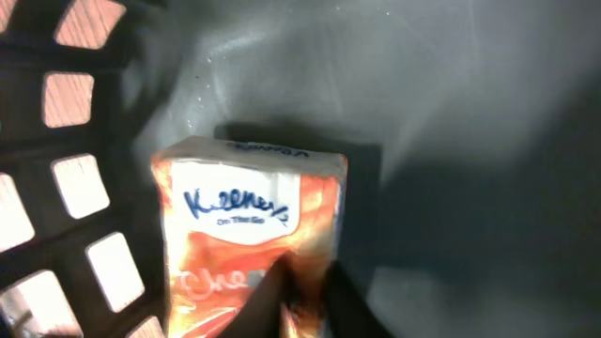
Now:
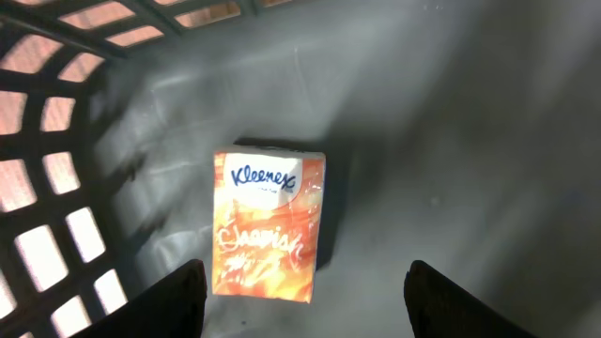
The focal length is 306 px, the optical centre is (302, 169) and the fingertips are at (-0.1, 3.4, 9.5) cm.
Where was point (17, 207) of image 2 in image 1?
out of view
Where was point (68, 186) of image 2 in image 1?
[89, 205]
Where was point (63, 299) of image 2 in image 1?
out of view
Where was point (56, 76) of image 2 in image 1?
[52, 40]
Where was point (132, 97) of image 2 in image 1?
[182, 69]
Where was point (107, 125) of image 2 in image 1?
[149, 114]
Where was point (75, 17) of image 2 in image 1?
out of view
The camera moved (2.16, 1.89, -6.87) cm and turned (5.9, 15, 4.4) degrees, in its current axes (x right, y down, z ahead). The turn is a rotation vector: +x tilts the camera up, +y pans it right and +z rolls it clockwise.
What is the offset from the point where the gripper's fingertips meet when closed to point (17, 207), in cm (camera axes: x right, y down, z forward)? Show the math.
Match in image 1: out of view, so can't triangulate
Depth ≈ 12.0 cm
Right of the camera ≈ -11.4 cm
Down from the camera ≈ 1.5 cm
Offset = (right, down, depth) − fingertips = (-11.4, 1.5, 12.0) − (-0.1, 3.4, 9.5) = (-11.3, -1.9, 2.5) cm
Would the fingertips close on that exact spot? no
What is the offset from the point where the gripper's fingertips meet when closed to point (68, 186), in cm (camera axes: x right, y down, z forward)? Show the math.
Match in image 1: (89, 205)
Lens distortion: small
Corrected for the turn = (89, 205) rotated by (-5.9, -15, -4.4) degrees = (-62, 277)
Shift in x = -62 − 68 = -130 px
Pixels from centre = -62 − 302 = -364 px
Depth = (focal length × move right − pixels from centre × move ahead) ÷ shift = (306 × 2.16 − (-364) × (-6.87)) ÷ (-130) = (660.96 − 2500.68) ÷ (-130) = -1839.72 ÷ (-130) = 14.2 cm
Right of the camera ≈ -11.1 cm
Down from the camera ≈ 0.8 cm
Offset = (right, down, depth) − fingertips = (-11.1, 0.8, 14.2) − (-0.1, 3.4, 9.5) = (-11.0, -2.6, 4.7) cm
Would the fingertips close on that exact spot? no
